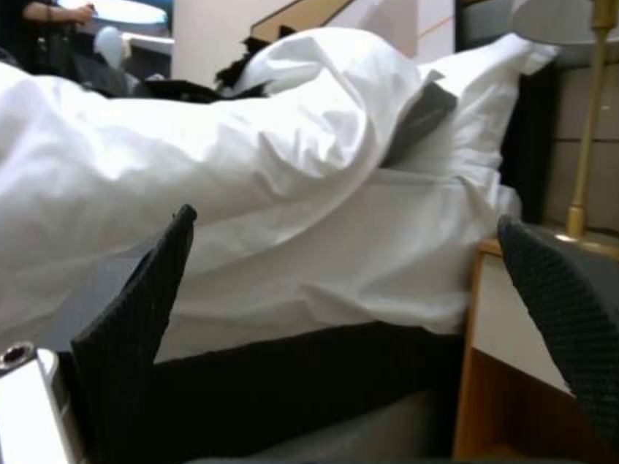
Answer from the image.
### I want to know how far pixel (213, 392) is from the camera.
about 42.3 centimetres

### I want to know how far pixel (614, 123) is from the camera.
about 66.9 centimetres

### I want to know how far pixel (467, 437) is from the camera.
about 64.9 centimetres

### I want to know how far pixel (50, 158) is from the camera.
about 27.3 centimetres

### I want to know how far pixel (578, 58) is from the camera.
about 71.2 centimetres

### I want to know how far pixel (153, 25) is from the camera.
about 316.9 centimetres

